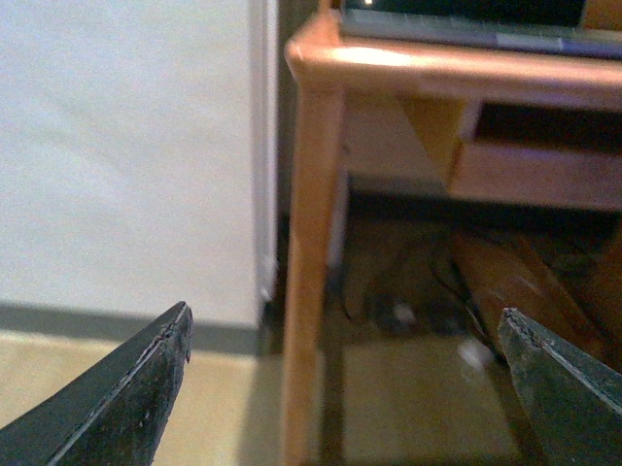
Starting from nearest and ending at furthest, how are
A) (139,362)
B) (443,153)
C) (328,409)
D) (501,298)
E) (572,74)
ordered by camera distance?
1. (139,362)
2. (572,74)
3. (443,153)
4. (328,409)
5. (501,298)

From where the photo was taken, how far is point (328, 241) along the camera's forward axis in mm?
402

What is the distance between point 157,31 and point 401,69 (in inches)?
17.34

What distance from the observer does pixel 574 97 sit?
28.9 centimetres

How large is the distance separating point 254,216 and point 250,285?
0.576 ft

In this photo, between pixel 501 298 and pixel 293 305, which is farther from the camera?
pixel 501 298

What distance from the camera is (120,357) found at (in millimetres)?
76

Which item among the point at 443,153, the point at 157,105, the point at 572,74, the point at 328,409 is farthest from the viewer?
the point at 328,409

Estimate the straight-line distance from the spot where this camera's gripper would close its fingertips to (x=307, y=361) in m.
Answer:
0.43

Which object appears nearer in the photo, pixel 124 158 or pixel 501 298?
pixel 124 158

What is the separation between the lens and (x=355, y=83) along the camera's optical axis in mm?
296

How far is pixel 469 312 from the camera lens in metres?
1.13

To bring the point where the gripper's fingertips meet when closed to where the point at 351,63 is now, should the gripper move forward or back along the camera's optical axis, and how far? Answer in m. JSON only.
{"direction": "forward", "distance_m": 0.185}

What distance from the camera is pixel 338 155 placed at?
0.35 meters

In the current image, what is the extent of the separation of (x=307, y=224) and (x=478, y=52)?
0.21 m

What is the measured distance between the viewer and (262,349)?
3.205ft

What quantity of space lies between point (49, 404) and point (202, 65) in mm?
611

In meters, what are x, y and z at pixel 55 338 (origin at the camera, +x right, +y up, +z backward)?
(-0.641, -0.252, -0.968)

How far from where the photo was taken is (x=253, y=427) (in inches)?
32.10

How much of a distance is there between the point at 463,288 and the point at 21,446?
1298 mm

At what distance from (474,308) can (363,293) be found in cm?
32.4

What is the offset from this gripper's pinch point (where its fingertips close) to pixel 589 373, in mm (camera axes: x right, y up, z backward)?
(46, -5, 26)

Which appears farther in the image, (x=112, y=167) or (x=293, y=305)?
(x=112, y=167)

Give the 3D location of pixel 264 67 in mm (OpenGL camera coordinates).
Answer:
(-77, 289, -653)

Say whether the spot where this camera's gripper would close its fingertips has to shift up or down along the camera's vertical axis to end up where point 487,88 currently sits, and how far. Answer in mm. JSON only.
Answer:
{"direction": "up", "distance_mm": 134}

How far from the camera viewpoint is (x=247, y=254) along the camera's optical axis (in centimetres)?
78.7

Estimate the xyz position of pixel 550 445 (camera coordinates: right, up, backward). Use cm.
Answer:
(5.2, -4.5, -8.4)
